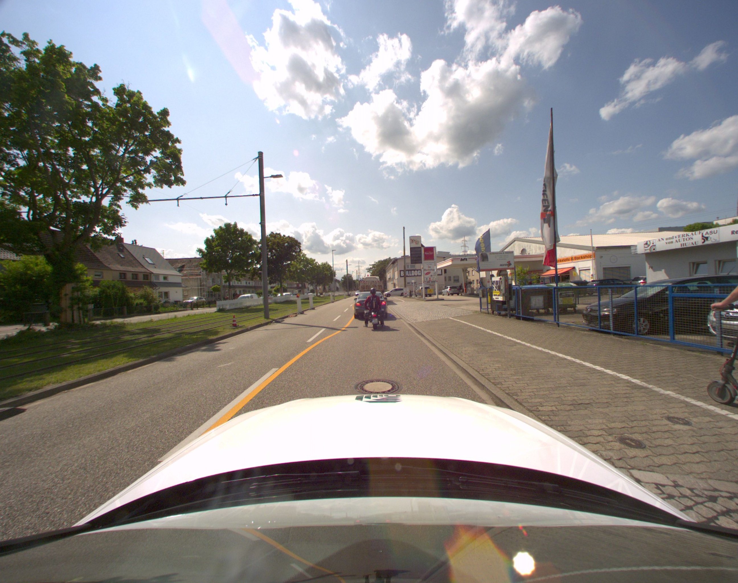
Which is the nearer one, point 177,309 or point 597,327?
point 597,327

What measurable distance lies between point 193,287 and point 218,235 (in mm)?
31315

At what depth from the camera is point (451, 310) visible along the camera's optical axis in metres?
16.9

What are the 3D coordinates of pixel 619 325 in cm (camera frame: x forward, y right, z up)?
(655, 581, -84)

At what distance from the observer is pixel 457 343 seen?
725cm

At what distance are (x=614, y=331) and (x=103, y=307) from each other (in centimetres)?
3510

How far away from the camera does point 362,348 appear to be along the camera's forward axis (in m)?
7.40

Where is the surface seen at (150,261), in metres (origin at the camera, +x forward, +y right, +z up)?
(45.14, -36.56, 4.52)

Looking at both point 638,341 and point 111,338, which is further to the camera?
point 111,338

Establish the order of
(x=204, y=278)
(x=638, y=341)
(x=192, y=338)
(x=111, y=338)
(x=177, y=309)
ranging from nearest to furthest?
(x=638, y=341) → (x=192, y=338) → (x=111, y=338) → (x=177, y=309) → (x=204, y=278)

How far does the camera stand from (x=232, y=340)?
33.0 ft

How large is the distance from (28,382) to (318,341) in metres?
6.01

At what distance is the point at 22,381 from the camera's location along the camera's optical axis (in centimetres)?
517

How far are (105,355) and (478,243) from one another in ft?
77.3

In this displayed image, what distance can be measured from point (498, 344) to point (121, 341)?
45.1 feet

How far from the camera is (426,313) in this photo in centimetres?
1631

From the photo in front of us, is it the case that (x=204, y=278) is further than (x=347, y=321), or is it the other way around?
(x=204, y=278)

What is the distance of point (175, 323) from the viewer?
57.4ft

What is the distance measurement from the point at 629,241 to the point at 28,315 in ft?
194

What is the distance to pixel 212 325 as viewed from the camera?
15529mm

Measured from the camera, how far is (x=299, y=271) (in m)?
60.9

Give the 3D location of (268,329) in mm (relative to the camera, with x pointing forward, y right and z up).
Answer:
(12438, -4753, -1779)

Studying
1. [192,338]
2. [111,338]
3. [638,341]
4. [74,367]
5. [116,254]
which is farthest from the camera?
[116,254]
